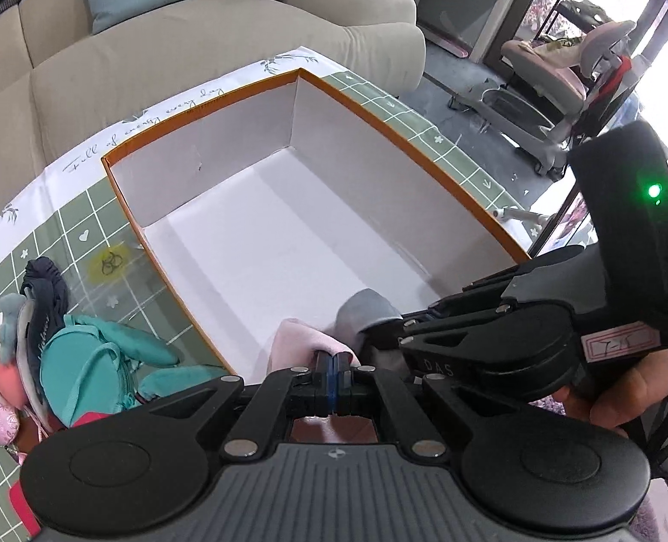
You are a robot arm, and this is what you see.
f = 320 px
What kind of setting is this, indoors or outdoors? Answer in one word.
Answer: Indoors
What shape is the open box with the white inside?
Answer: The open box is rectangular.
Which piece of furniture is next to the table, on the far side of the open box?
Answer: A beige sofa is next to the table.
Based on this photo, what's the distance between the beige sofa @ <162, 57> and the open orange-rimmed box @ <238, 132> in centimeters?
Answer: approx. 38.5 cm
Which is closer: the open orange-rimmed box @ <238, 132>, the teal bag @ <90, 370>?
Answer: the teal bag
